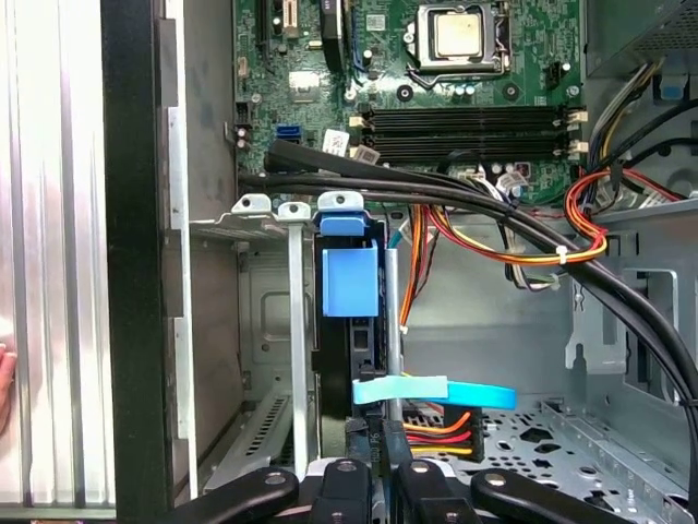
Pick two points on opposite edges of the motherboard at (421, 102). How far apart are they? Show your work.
True span ≈ 24.3 cm
Opposite edges: (236, 102), (581, 102)
Span in pixels = 581 - 236 = 345 px
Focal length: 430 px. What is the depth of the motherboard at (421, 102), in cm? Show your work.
Depth = focal length · true span / span in pixels = 430 · 24.3 / 345 = 30.3 cm
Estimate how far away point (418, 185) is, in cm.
23.7
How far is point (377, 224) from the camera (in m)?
0.176
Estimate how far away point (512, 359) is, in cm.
32.1
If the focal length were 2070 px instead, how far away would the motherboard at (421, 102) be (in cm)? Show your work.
Depth = focal length · true span / span in pixels = 2070 · 24.3 / 345 = 145.8 cm
